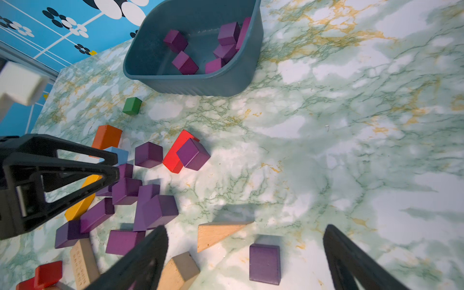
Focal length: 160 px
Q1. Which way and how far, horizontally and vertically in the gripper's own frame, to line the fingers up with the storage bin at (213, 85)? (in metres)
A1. left: 0.04 metres, up: 0.05 metres

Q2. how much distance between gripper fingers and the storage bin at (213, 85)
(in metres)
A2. approximately 0.18 metres

